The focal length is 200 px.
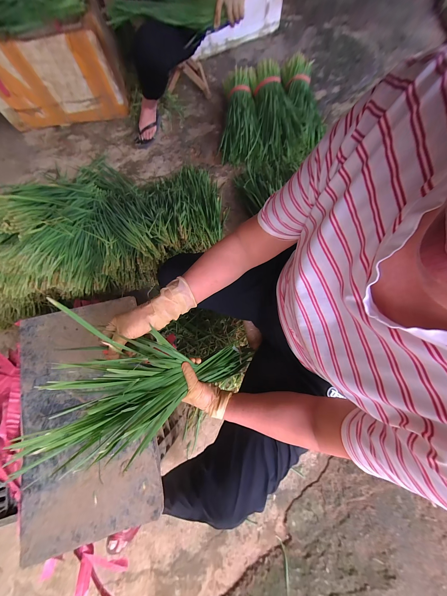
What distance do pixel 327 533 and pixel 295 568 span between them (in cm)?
13.1

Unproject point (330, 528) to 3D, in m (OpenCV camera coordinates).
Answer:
(0.318, 0.686, 0.606)

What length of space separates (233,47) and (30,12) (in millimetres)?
933

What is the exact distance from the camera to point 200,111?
3.566ft

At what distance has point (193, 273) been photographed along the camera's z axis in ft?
1.155

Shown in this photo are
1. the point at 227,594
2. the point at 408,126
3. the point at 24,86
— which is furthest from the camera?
the point at 24,86

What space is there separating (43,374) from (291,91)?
57.93 inches

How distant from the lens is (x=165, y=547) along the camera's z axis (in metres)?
0.621

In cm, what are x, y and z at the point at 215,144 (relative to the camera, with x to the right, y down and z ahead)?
(-3.9, -75.7, 100.6)

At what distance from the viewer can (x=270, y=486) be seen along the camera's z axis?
377 millimetres

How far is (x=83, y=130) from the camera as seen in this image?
3.375 ft

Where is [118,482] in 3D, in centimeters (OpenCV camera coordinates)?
(-20.8, 36.4, 40.3)

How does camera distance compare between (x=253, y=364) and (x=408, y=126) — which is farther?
(x=253, y=364)

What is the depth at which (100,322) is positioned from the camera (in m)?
0.495

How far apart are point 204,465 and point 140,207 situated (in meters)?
0.746

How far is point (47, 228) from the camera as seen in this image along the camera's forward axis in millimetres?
514

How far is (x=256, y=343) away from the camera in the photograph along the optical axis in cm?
53.3

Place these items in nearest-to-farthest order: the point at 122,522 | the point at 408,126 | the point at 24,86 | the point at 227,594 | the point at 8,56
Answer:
the point at 408,126, the point at 122,522, the point at 227,594, the point at 8,56, the point at 24,86

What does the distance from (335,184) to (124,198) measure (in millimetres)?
762

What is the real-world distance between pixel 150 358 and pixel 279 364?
10.95 inches

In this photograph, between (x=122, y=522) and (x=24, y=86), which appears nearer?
(x=122, y=522)

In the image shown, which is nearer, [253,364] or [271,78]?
[253,364]

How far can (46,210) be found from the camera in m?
0.514
